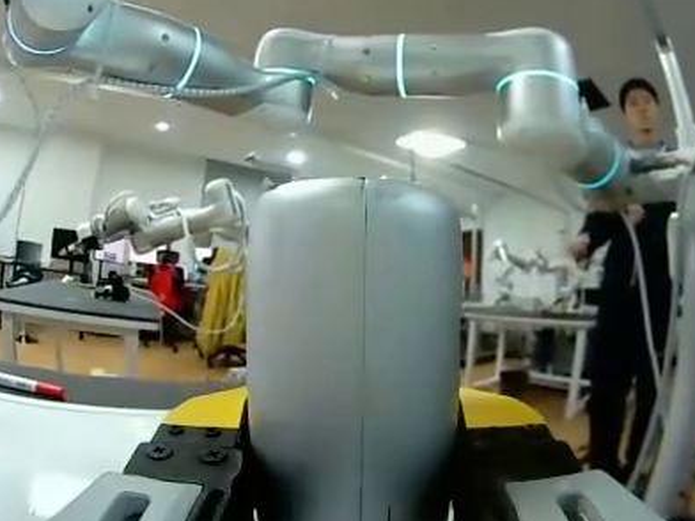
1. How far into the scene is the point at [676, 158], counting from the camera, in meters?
approximately 0.505 meters
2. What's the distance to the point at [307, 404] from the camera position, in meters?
approximately 0.073 meters
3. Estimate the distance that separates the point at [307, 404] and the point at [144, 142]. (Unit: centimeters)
approximately 508.2 centimeters
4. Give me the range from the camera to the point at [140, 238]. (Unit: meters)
approximately 1.274 meters
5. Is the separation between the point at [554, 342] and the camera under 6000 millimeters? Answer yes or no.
yes
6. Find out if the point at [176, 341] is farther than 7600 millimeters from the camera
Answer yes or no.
no
